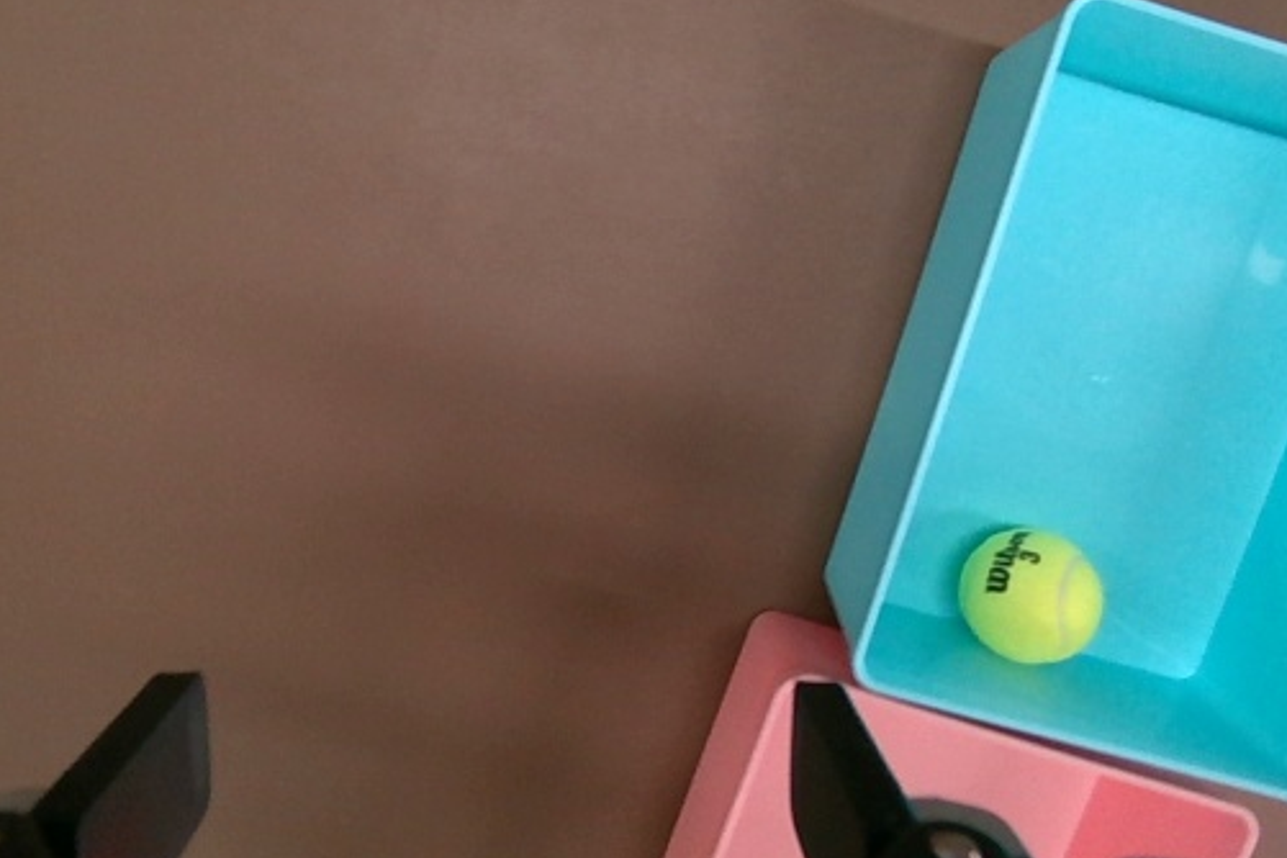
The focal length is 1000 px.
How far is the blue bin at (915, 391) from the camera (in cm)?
43.2
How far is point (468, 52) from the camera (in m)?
0.509
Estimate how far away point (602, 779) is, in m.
0.562
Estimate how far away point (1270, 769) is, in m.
0.458
